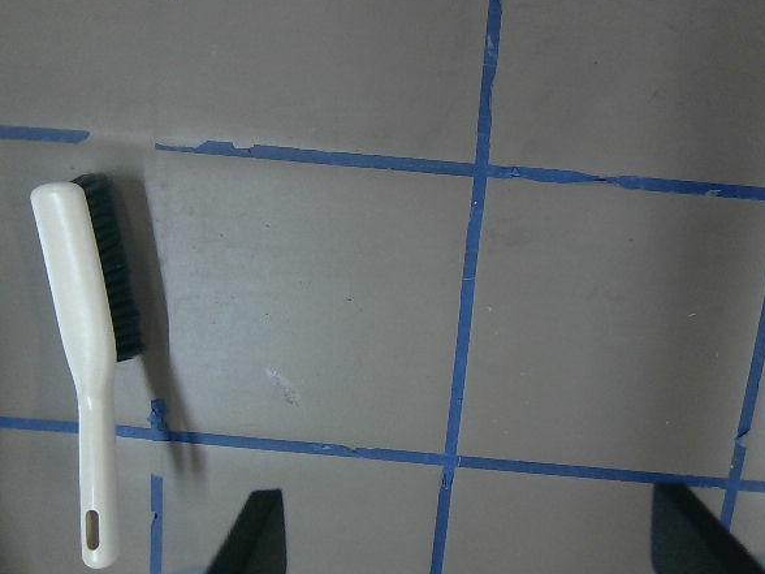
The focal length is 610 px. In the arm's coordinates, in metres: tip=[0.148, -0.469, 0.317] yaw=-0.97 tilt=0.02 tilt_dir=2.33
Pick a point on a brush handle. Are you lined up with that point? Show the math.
Brush handle: at (59, 203)
Where the gripper would land: (442, 308)
Error right in the picture ≈ -0.264 m
Error up in the picture ≈ 0.089 m
Picture right, in the arm's axes = (cos(yaw), sin(yaw)) = (cos(-0.97), sin(-0.97)) = (0.565, -0.825)
Picture up, in the arm's axes = (-sin(yaw), cos(yaw)) = (0.825, 0.565)
Move = error right × picture right + error up × picture up = -0.264 × (0.565, -0.825) + 0.089 × (0.825, 0.565) = (-0.076, 0.268) m
New position = tip + move = (0.148, -0.469) + (-0.076, 0.268) = (0.072, -0.201) m
Distance to move = √((-0.076)² + 0.268²) = 0.279 m
Lined up (within 0.02 m)? 0.279 ≥ 0.02, so no
